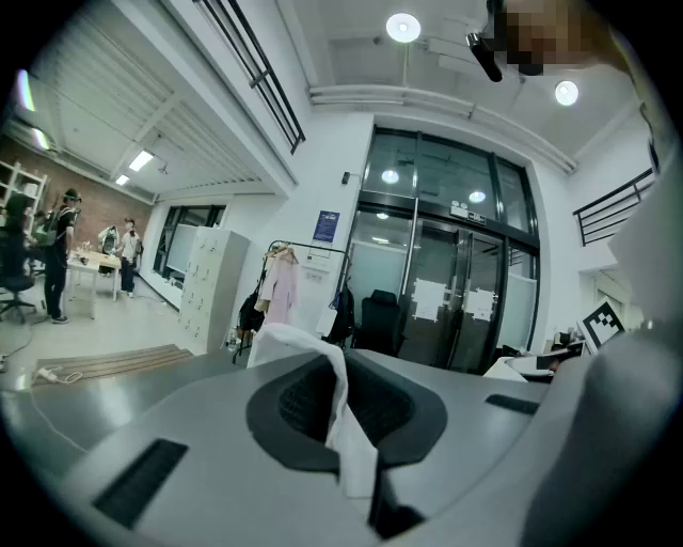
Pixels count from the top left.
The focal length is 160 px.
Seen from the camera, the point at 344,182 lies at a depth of 226 centimeters.
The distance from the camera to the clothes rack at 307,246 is 213 centimeters.
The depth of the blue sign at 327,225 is 225 centimeters.
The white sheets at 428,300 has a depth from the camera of 220 centimeters.
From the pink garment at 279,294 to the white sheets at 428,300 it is 205 centimeters.
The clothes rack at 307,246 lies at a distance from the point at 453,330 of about 245 centimeters.
